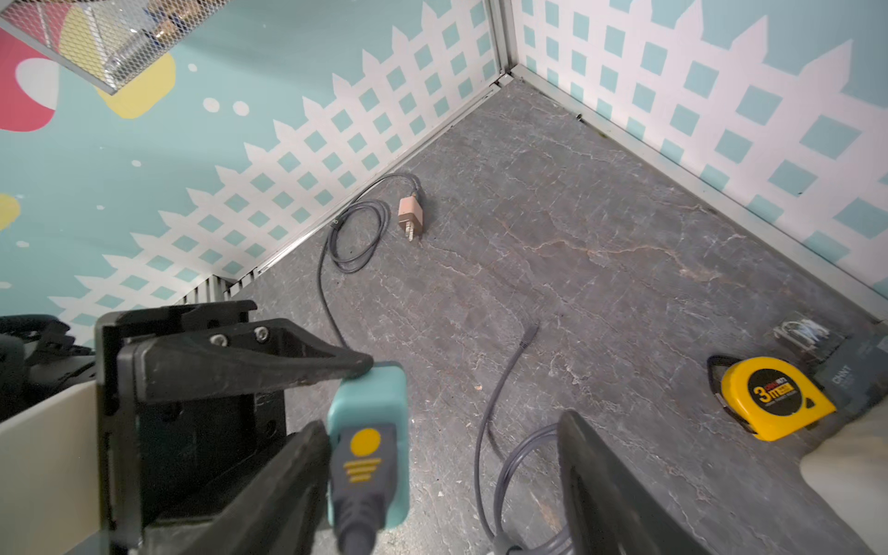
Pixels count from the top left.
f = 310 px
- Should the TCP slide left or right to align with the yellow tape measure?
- right
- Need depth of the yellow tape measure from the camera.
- approx. 10.2in
